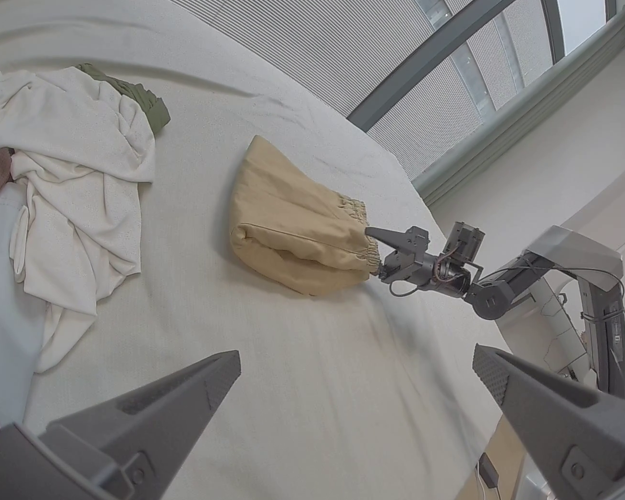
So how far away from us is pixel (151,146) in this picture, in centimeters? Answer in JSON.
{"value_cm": 26.7}
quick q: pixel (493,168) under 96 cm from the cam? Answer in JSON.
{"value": false}
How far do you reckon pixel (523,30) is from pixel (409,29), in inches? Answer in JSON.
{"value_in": 33.3}
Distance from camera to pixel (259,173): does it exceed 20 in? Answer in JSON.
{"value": false}
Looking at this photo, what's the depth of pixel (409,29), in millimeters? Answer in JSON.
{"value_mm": 970}
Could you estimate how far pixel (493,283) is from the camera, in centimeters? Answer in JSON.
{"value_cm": 31.7}
